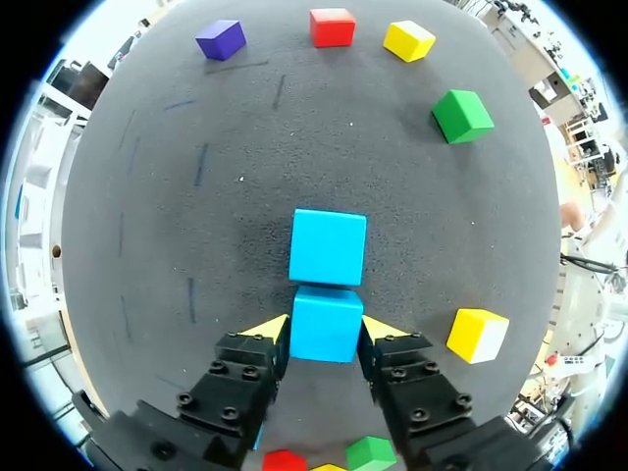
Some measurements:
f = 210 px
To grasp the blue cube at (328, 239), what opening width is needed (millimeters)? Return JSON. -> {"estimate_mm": 30}
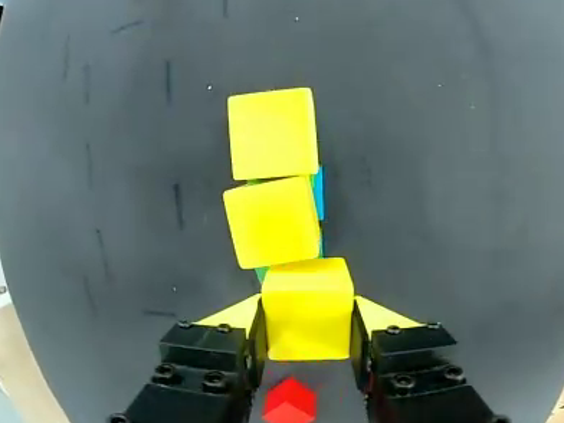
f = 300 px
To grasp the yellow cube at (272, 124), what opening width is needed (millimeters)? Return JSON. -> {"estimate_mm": 30}
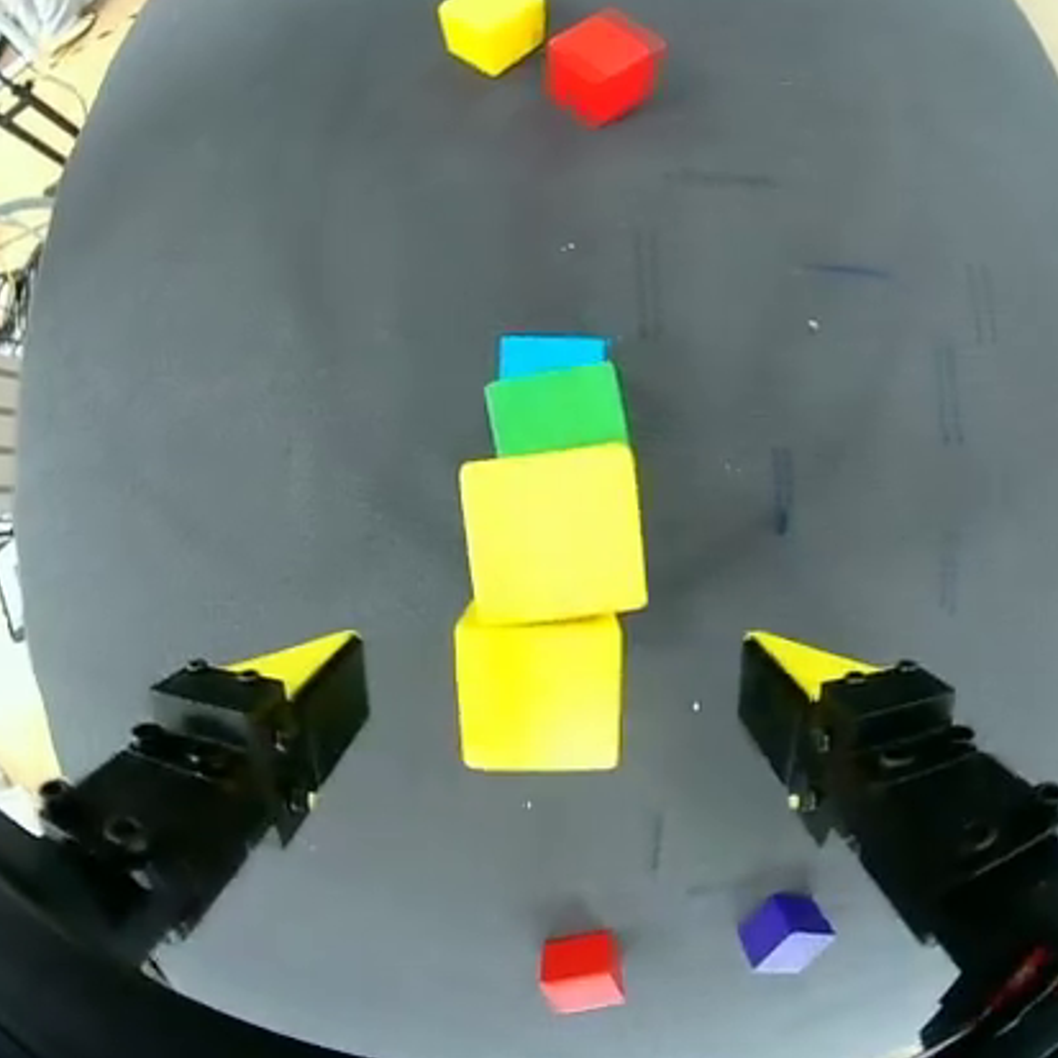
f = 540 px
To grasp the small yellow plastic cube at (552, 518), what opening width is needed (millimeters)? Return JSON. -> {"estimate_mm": 30}
